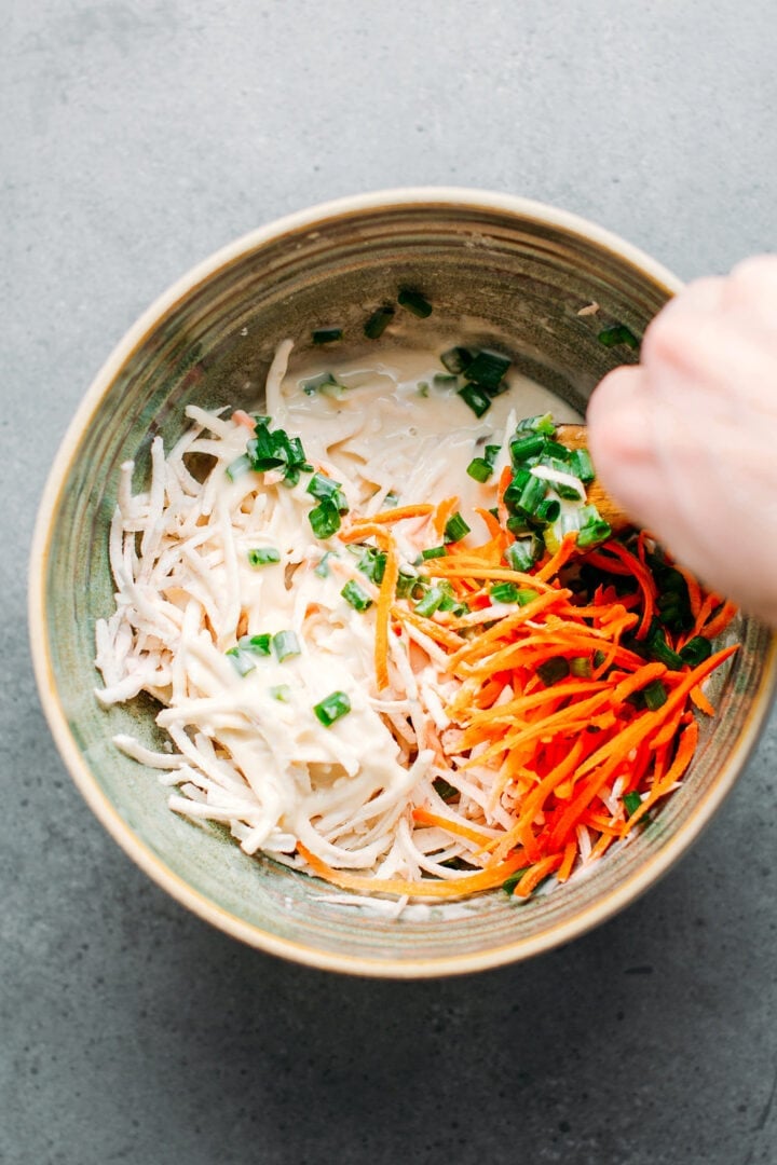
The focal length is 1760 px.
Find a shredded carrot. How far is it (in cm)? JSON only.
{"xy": [384, 616], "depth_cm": 46.5}
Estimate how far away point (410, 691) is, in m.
0.467
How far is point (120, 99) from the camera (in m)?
0.554
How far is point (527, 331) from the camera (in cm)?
49.9
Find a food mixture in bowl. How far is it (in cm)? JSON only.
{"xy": [405, 628], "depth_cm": 47.0}
